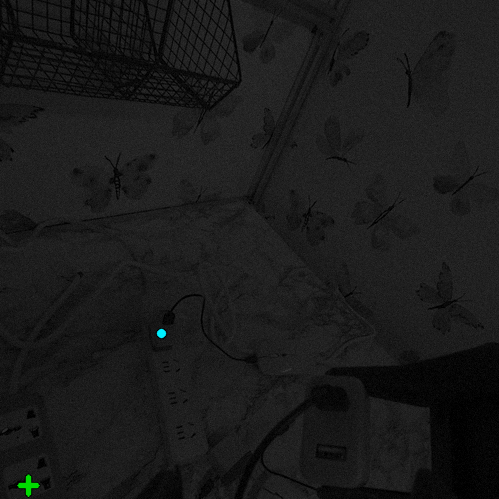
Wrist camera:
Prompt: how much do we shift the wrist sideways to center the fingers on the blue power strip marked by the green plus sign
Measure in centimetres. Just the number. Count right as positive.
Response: -24.1

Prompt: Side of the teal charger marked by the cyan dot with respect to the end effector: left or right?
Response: left

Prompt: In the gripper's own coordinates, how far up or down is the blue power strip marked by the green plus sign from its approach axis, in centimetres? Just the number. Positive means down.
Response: 20.3

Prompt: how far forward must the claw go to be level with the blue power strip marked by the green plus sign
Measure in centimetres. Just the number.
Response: 14.0

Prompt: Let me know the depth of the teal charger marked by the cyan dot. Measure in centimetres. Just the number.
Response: 43.4

